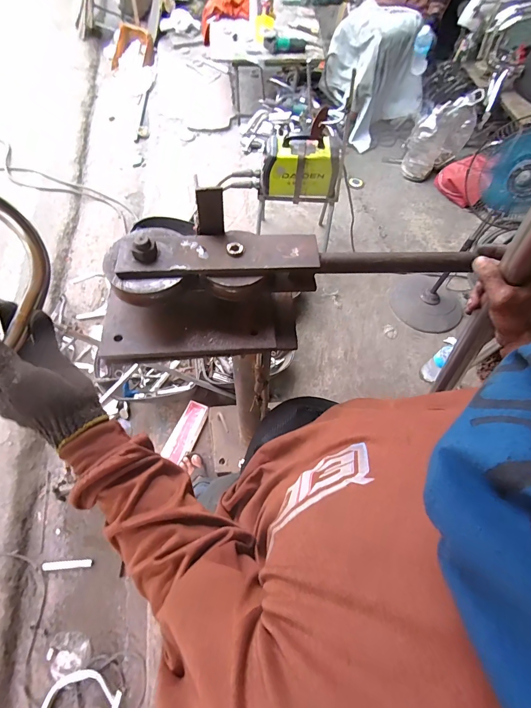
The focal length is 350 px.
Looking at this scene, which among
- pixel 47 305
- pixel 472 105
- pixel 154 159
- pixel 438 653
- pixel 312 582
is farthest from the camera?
pixel 154 159

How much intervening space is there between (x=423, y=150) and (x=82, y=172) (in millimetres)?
2065

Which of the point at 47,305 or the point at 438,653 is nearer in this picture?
the point at 438,653

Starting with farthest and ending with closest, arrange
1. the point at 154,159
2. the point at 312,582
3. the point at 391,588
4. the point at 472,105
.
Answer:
the point at 154,159
the point at 472,105
the point at 312,582
the point at 391,588

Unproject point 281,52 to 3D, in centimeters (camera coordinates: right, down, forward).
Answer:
(9.2, -170.1, 197.2)

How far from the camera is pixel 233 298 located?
1.692ft

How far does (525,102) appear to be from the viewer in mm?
1838

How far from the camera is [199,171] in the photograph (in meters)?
2.148

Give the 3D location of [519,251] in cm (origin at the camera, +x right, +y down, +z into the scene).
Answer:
(28.3, -11.5, 39.0)

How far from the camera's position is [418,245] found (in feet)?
6.517

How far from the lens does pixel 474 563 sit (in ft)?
0.355

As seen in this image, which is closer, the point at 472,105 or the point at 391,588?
the point at 391,588

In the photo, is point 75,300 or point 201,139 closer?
point 75,300

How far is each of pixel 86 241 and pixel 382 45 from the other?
6.424ft

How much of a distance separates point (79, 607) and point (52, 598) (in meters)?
0.103

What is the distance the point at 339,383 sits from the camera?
1.541m

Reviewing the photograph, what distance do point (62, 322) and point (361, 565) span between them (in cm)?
181.0

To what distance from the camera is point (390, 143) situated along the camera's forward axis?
2.352 meters

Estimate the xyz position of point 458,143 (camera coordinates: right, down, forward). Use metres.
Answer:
(1.130, -1.232, 2.049)

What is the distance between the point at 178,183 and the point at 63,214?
2.244 feet

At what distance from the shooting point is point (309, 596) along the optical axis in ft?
0.523

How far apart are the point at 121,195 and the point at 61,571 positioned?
1973 millimetres

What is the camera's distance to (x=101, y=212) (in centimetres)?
208.3
